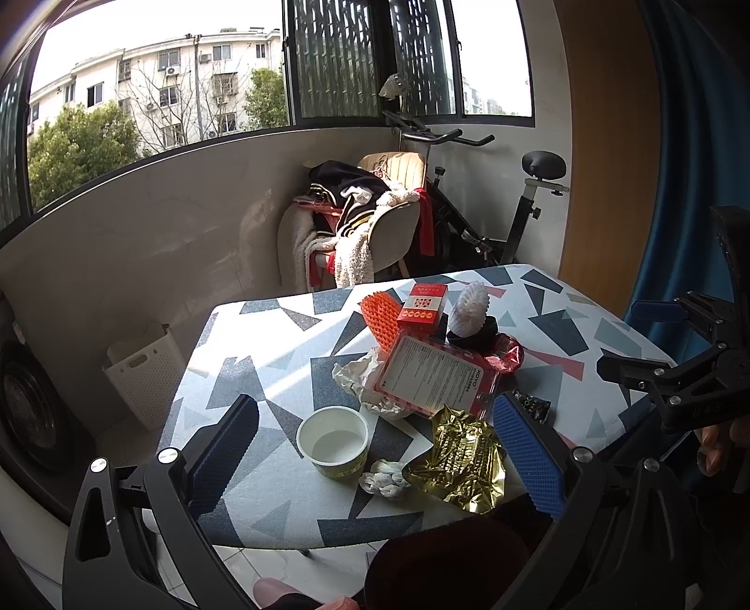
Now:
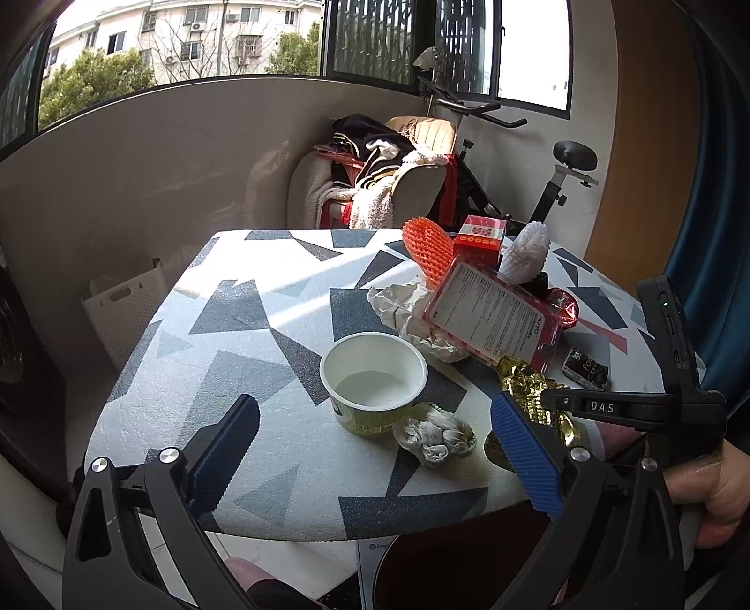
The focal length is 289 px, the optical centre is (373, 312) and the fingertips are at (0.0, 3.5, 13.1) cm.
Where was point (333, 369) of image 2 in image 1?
[307, 435]
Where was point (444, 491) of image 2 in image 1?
[390, 514]
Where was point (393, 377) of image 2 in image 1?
[354, 434]
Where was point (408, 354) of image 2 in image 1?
[360, 422]
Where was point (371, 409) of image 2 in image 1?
[330, 465]
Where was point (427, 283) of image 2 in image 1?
[378, 355]
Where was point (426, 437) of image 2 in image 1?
[379, 482]
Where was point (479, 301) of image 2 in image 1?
[421, 366]
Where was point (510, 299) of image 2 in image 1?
[449, 360]
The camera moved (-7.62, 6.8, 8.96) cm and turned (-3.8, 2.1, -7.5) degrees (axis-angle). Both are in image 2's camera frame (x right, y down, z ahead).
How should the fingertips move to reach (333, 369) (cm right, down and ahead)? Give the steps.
Match in image 1: (307, 435)
Lens distortion: too large to triangulate
Depth ≈ 24.4 cm
Right of the camera = (x − centre x) × depth ÷ focal length = (333 − 373) × 24.4 ÷ 289 = -3.4 cm
Down from the camera = (y − centre y) × depth ÷ focal length = (369 − 312) × 24.4 ÷ 289 = 4.8 cm
Offset = (right, down, depth) − fingertips = (-3.4, 4.8, 24.4) − (0.0, 3.5, 13.1) = (-3.4, 1.3, 11.3) cm
Between the fingers? no
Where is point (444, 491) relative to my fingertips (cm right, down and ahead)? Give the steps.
Match in image 1: (390, 514)
Lens distortion: too large to triangulate
Depth ≈ 19.1 cm
Right of the camera ≈ 5.6 cm
Down from the camera ≈ 14.1 cm
Offset = (right, down, depth) − fingertips = (5.6, 14.1, 19.1) − (0.0, 3.5, 13.1) = (5.6, 10.6, 6.0) cm
Between the fingers? no
